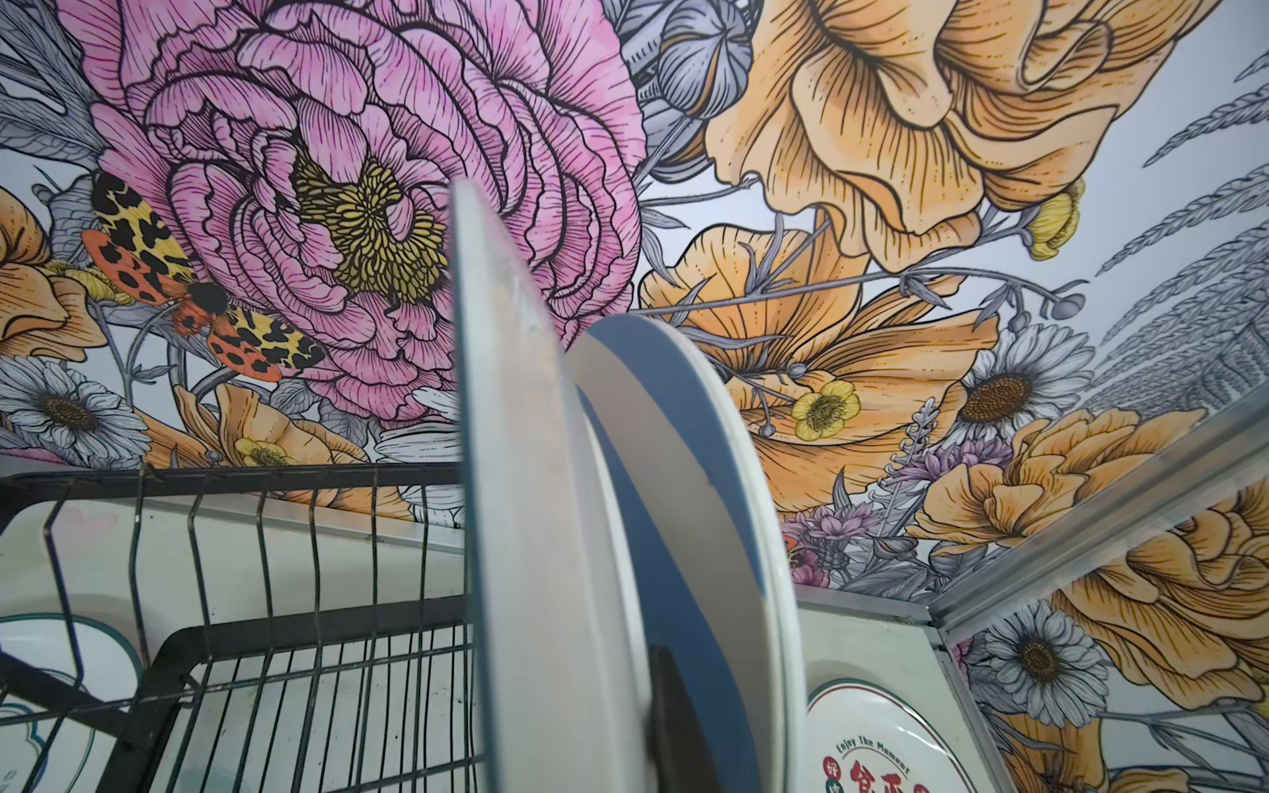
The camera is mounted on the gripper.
the white fabric flower at 1028,378 - width (meters) ... 0.100
camera range to the white fabric flower at 1028,378 (meters) ... 0.370
